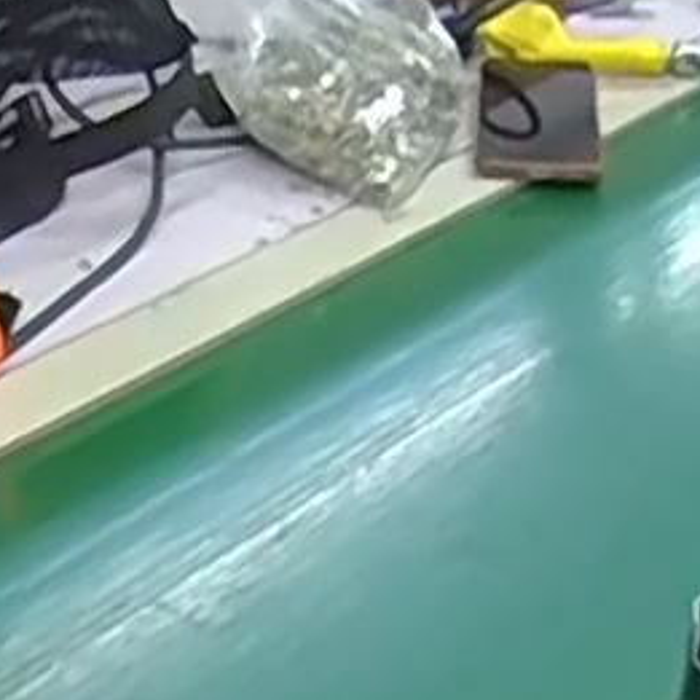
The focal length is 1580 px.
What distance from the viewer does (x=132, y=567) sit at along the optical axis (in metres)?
0.65

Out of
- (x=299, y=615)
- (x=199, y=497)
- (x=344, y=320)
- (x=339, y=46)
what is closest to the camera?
(x=299, y=615)

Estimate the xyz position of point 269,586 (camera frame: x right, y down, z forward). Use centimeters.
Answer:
(-3.2, 9.3, 62.5)

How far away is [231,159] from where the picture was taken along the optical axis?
3.209ft

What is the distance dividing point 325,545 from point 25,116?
0.46 meters

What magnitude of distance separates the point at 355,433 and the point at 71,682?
7.40 inches

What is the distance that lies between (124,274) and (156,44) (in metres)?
0.16

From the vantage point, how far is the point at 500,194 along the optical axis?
936 mm

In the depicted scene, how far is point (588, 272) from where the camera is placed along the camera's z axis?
0.95m

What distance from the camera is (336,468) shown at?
69.7cm

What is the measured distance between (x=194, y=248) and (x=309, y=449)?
0.678ft

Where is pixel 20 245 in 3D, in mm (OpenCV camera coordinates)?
(-181, -57, 900)

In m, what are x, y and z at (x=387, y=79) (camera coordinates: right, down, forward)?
(0.023, -0.157, 0.934)

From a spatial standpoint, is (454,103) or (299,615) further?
(454,103)

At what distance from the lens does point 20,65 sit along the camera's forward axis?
95.2 centimetres

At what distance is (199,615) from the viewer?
618mm

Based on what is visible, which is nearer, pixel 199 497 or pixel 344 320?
pixel 199 497

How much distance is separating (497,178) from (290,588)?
0.39 metres

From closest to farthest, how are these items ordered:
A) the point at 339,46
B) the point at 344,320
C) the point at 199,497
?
the point at 199,497 → the point at 344,320 → the point at 339,46

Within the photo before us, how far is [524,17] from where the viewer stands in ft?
3.57

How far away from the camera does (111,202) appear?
36.87 inches

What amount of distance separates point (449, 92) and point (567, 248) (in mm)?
118
